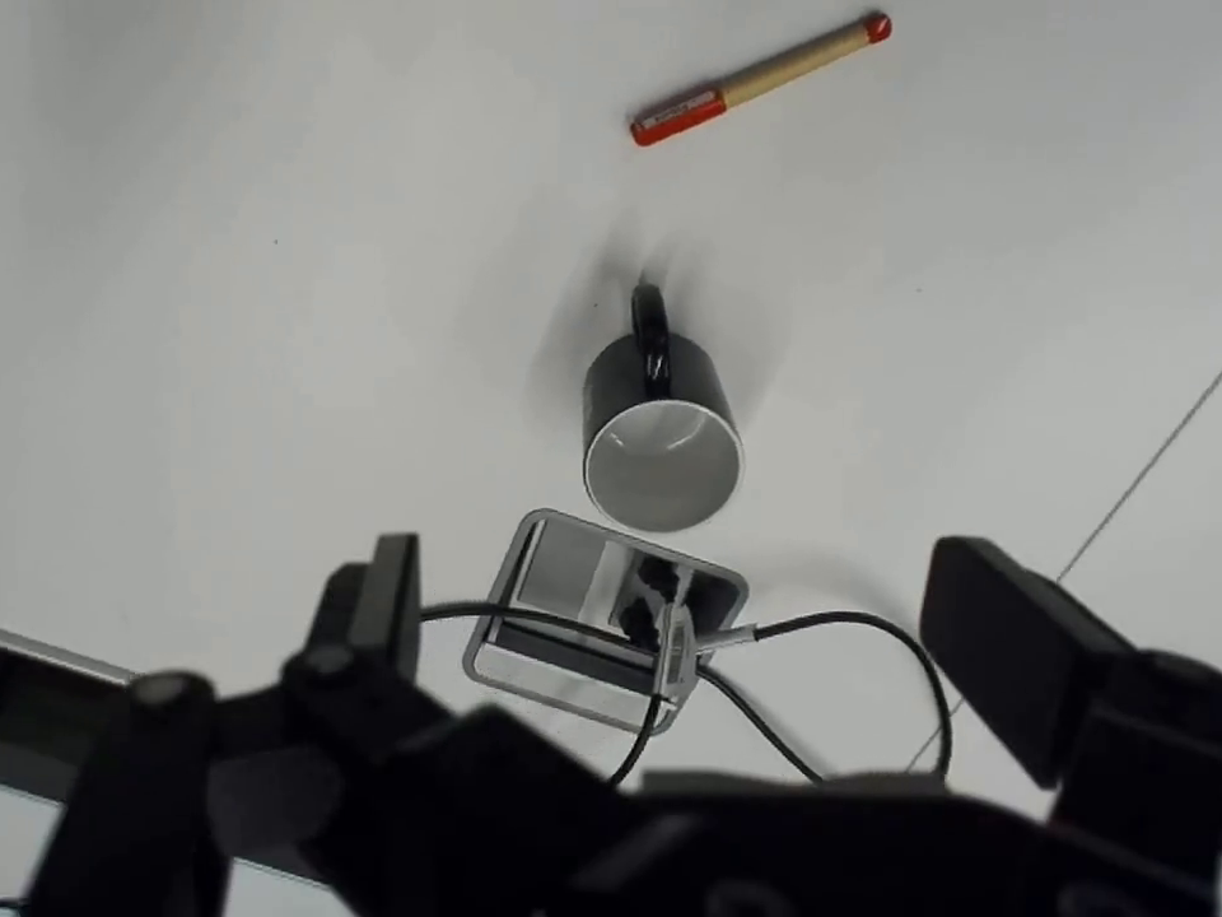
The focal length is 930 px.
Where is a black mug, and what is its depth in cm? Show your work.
Position in the image: (663, 454)
Opposite edges: (663, 299), (663, 531)
Apparent span = 531 - 299 = 232 px
Real span ≈ 12.5 cm
Depth = focal length × real span / apparent span = 930 × 12.5 / 232 = 50.1 cm
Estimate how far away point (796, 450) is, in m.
0.572
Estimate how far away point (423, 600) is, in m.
0.651
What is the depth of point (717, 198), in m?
0.508
